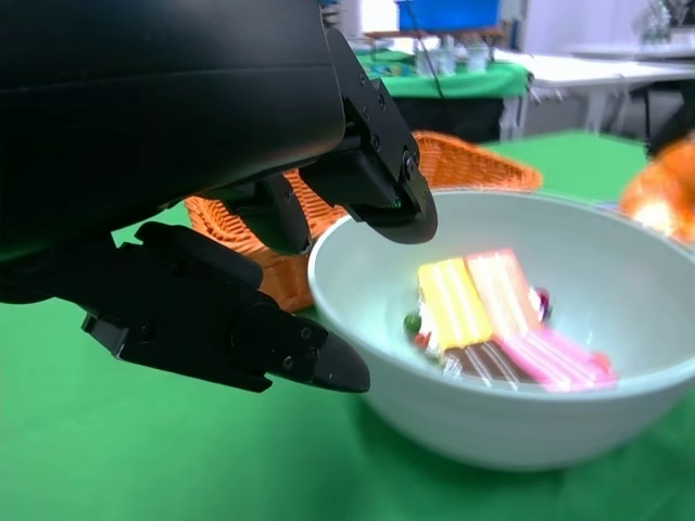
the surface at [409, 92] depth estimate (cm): 96
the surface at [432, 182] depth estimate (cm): 48
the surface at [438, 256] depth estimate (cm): 32
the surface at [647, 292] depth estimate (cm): 24
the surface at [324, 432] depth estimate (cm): 25
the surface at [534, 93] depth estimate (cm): 113
